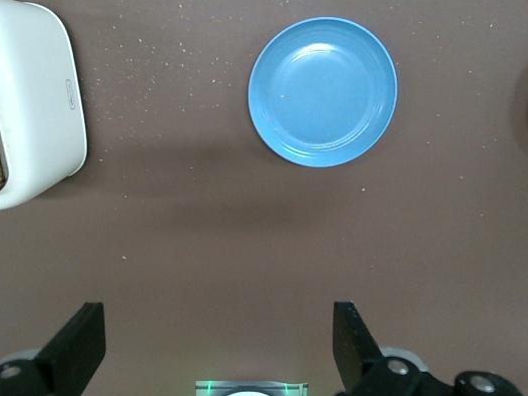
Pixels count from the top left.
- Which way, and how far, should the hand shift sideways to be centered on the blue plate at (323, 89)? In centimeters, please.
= 11.6 to the right
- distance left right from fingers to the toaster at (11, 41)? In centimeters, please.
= 21.9 to the left
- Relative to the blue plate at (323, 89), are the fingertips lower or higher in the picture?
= lower
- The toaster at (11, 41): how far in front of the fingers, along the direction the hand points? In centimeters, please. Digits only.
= 22.8
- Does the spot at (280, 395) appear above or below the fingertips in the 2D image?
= below
